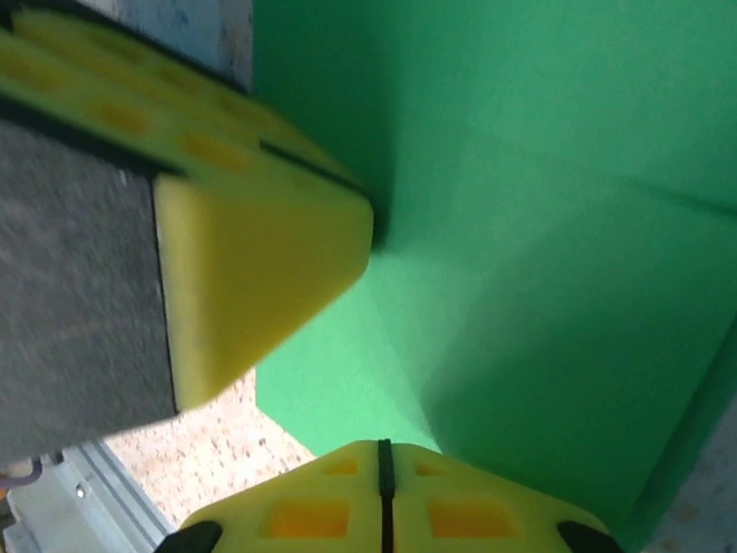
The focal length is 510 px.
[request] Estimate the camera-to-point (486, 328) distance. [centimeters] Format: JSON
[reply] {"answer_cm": 8.4}
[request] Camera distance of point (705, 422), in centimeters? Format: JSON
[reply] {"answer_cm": 6.5}
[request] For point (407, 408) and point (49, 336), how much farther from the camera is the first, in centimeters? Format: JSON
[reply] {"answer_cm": 4.2}
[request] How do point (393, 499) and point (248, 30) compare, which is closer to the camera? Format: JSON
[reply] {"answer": "point (393, 499)"}
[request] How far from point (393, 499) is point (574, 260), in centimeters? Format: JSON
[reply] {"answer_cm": 4.1}
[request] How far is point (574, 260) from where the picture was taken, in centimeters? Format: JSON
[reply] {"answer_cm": 7.0}
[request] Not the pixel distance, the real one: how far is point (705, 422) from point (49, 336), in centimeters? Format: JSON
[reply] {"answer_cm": 8.3}
